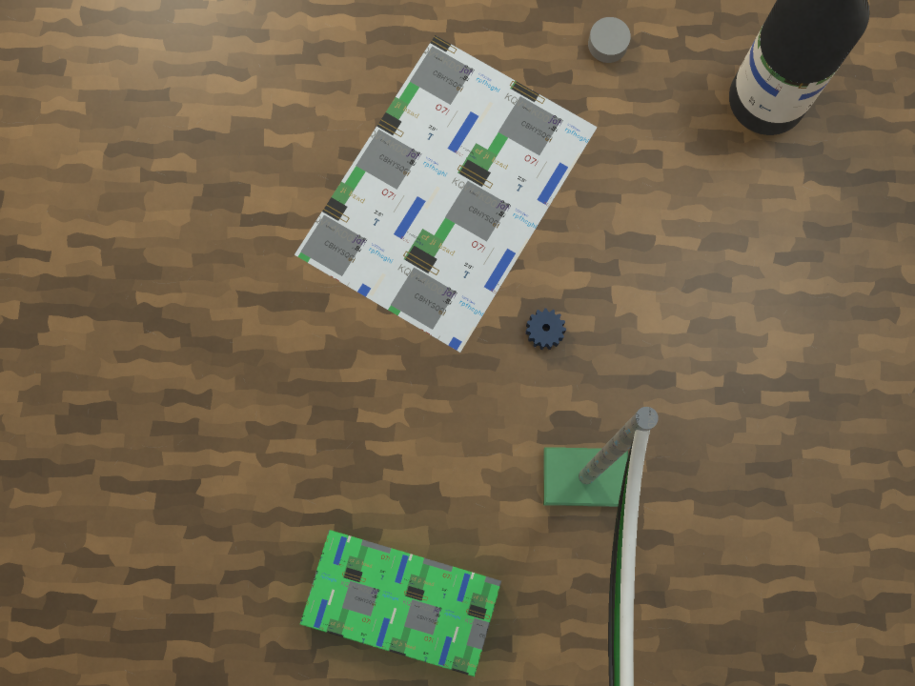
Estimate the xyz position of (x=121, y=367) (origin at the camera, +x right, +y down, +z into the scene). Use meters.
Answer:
(-0.359, 0.026, 1.520)

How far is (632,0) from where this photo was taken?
1609 mm

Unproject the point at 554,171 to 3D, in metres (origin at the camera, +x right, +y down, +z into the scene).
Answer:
(0.107, -0.189, 1.569)

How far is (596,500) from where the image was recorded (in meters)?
1.485

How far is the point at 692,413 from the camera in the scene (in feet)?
4.985

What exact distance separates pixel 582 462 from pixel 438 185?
34.3 cm

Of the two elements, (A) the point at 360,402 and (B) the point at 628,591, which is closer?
(B) the point at 628,591

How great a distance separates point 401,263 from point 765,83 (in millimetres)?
427

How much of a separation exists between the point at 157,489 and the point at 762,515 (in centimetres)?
63.7

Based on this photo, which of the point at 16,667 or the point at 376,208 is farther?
the point at 376,208

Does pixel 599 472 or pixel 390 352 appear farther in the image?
pixel 390 352

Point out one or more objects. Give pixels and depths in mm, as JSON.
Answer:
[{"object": "cylinder", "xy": [609, 39], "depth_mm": 1576}, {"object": "gear", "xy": [549, 323], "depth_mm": 1518}]

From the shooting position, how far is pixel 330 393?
4.979 feet

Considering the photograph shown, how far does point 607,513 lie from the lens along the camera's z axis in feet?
4.913

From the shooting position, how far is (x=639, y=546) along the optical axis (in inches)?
58.71

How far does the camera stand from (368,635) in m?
1.431

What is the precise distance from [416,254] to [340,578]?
359 millimetres

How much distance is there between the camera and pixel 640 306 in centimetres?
154.1
